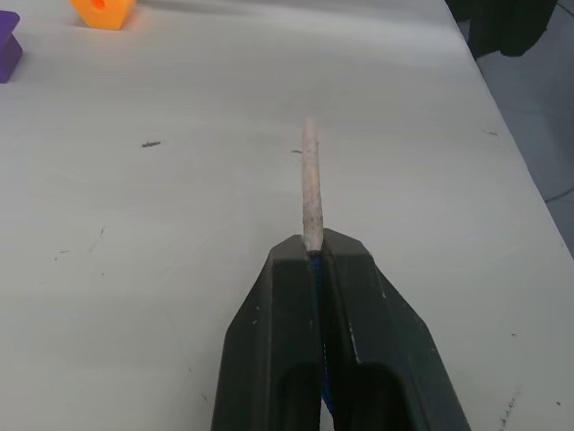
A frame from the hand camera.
Between the point at x=160, y=228 and the point at x=277, y=298, the more distant from the lens is the point at x=160, y=228.
The camera is separated from the point at x=353, y=258 by 7.6cm.
Seen from the camera, the point at x=43, y=254 lies at a depth of 12.3cm.
The distance from the camera to the point at x=288, y=309 comes out to 6.5cm.
The point at x=180, y=258 has a depth from the camera of 12.6cm.
In this image, the depth of the point at x=415, y=319 is roughly 6.8cm.
